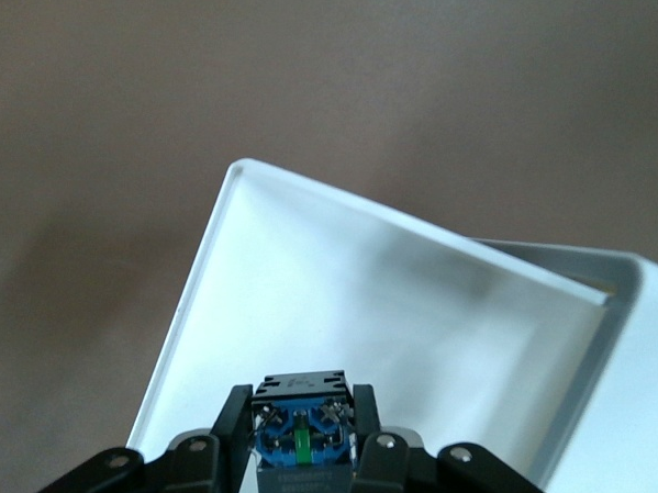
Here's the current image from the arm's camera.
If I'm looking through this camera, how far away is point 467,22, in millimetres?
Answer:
~412mm
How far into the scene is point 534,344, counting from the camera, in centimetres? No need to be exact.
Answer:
~19cm
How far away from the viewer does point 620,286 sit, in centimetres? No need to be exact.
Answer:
~16cm
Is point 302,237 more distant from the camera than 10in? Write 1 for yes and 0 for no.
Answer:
0
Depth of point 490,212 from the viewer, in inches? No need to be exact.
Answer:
~17in
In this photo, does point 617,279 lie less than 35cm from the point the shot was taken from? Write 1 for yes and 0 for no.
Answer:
1
